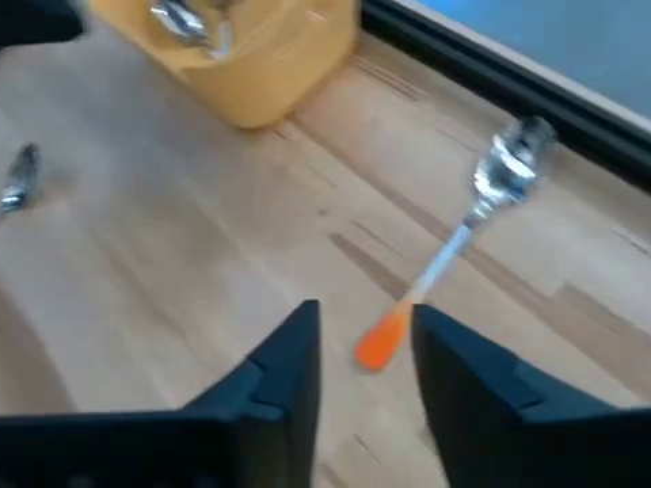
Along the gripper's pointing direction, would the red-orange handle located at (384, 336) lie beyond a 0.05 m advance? yes
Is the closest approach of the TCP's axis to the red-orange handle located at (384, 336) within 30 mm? no
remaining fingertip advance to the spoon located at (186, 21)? ~0.304 m
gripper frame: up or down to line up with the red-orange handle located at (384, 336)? down
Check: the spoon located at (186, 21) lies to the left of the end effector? yes
